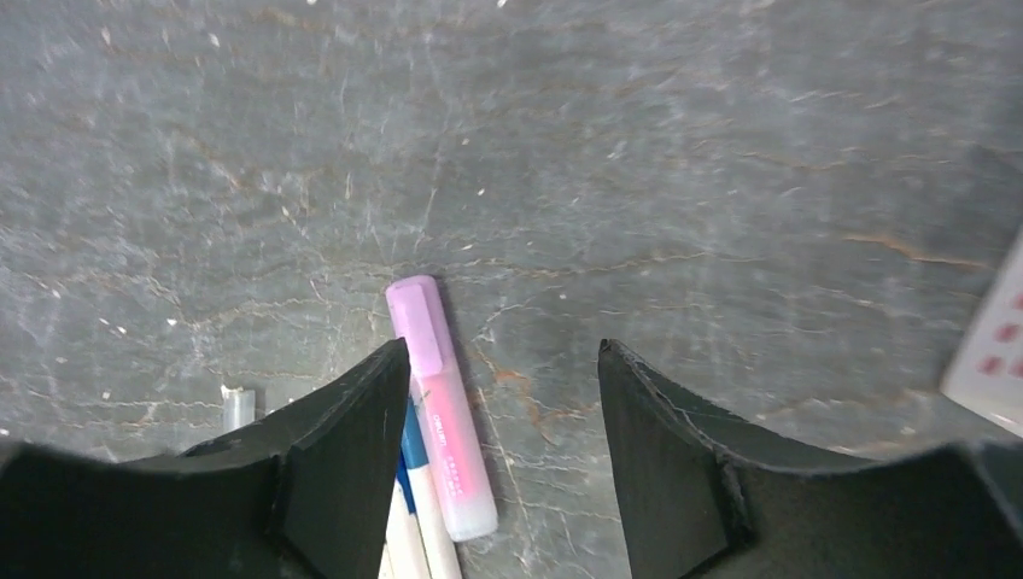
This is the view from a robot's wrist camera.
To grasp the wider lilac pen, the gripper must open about 22 mm.
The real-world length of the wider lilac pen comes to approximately 116 mm.
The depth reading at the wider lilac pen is 229 mm.
